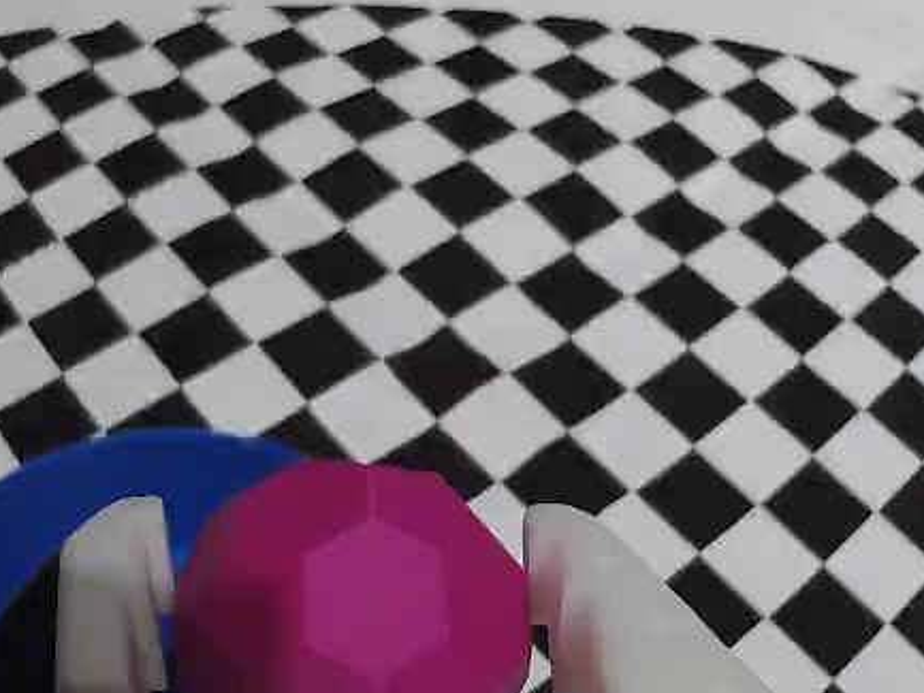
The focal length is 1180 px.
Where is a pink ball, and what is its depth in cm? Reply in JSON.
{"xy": [355, 638], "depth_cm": 10.8}
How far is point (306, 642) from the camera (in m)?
0.107
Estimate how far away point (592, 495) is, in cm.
24.7
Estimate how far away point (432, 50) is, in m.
0.349
